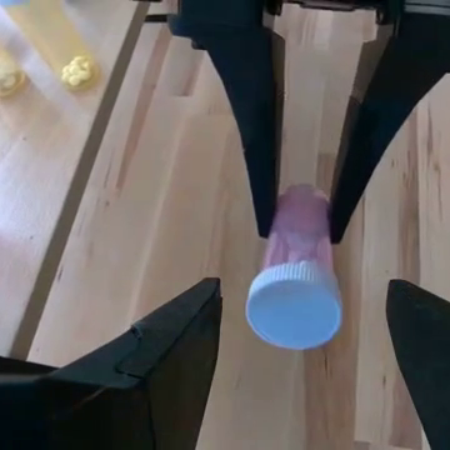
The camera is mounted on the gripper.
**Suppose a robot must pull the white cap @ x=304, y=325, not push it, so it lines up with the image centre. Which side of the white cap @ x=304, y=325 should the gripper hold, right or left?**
left

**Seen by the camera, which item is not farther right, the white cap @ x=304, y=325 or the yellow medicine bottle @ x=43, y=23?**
the yellow medicine bottle

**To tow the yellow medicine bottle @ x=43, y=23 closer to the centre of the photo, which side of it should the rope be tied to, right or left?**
right

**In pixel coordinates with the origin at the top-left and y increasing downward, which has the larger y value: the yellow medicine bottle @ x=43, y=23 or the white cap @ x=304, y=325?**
the white cap

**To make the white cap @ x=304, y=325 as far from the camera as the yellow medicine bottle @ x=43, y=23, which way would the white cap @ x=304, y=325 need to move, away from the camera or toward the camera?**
away from the camera

